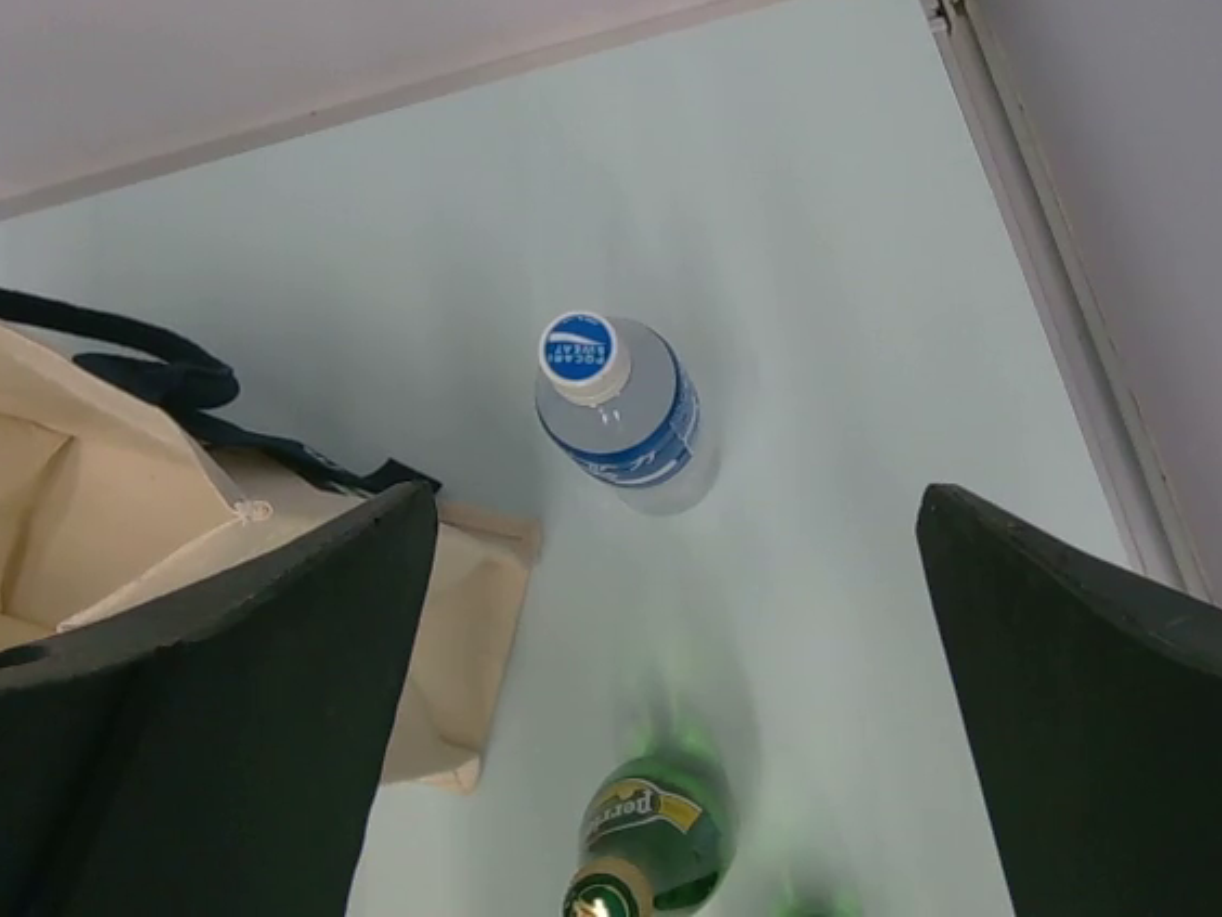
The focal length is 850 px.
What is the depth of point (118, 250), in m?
0.59
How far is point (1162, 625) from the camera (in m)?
0.08
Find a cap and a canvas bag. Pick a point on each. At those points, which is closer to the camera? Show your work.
Cap: at (581, 354), depth: about 30.1 cm
Canvas bag: at (105, 510), depth: about 52.6 cm
Compare the depths: 30.1 < 52.6
Closer: cap
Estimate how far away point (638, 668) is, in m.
0.47
